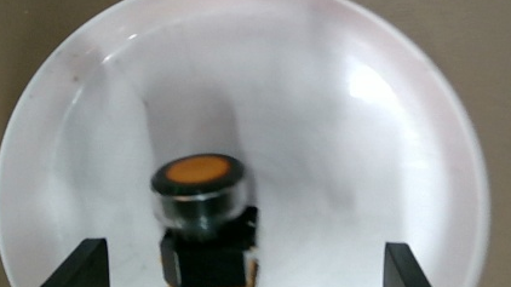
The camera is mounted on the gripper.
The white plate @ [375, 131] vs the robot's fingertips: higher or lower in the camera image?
higher
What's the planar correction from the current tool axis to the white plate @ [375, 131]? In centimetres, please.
right 4.8; up 3.8
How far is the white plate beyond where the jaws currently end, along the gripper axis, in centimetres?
2.3
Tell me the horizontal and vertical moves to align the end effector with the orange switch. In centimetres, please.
left 1.6; up 0.3
